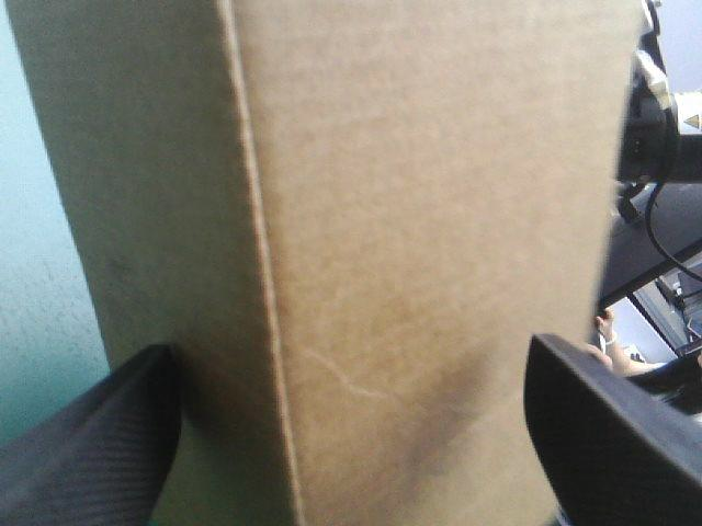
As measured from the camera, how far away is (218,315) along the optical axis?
0.097 m

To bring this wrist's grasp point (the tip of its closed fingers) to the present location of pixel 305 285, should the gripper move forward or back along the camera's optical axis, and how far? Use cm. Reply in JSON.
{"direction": "back", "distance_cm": 3.0}

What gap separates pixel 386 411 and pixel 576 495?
0.037 metres

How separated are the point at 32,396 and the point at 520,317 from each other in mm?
319

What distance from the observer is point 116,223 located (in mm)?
119

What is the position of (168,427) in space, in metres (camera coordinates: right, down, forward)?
(-0.036, 0.039, 0.111)

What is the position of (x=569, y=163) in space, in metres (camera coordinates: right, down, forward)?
(0.057, -0.019, 0.140)

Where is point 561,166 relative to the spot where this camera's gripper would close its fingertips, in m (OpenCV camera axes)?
(0.052, -0.049, 0.017)

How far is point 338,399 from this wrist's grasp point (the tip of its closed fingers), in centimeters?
1.8

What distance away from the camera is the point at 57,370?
357 mm

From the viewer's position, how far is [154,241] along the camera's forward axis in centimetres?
10.7

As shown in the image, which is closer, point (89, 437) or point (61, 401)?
point (89, 437)

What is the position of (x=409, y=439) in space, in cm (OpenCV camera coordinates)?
(1.4, 4.5, 12.1)

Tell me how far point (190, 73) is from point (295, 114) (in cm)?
1.6

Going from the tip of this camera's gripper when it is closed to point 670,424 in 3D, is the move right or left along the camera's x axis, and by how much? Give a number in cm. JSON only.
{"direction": "right", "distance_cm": 4.6}

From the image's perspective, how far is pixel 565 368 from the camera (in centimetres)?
10.0

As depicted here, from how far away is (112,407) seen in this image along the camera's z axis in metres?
0.090

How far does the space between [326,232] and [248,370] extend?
29 mm

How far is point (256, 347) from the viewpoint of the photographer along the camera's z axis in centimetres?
9.1

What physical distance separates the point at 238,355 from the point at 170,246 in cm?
2.5

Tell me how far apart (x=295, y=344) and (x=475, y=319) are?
5.3 centimetres

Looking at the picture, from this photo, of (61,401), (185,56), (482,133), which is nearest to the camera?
(185,56)

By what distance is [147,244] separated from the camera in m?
0.111

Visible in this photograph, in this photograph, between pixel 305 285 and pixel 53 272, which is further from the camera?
pixel 53 272

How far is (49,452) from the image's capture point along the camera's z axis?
3.00 inches

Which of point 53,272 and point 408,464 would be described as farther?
point 53,272

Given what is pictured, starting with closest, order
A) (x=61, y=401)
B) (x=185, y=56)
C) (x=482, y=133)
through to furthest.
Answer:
(x=185, y=56)
(x=482, y=133)
(x=61, y=401)
